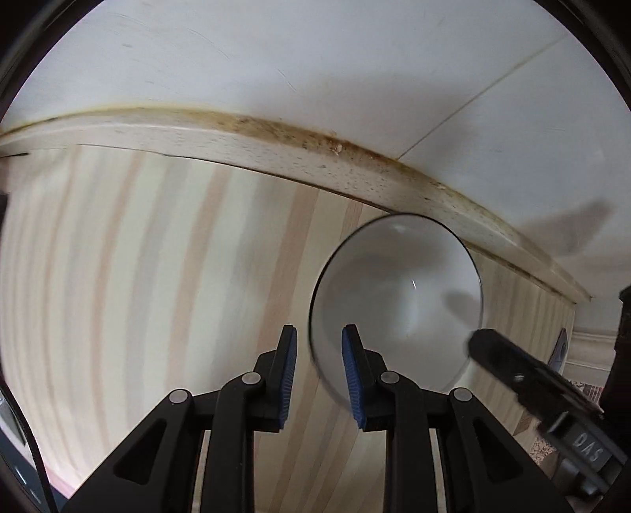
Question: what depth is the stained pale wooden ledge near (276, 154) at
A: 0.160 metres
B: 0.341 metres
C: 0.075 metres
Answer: A

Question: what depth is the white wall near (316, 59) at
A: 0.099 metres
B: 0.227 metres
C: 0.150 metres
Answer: A

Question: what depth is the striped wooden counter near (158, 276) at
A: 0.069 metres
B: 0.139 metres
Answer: B

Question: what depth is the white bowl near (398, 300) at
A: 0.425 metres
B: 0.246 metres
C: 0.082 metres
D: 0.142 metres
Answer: D

